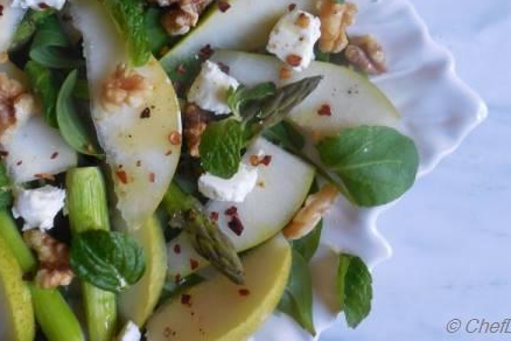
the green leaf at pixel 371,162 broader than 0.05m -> no
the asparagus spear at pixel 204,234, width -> 0.011m
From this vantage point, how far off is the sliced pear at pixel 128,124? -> 0.447m
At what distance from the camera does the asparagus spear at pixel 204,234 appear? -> 0.448m
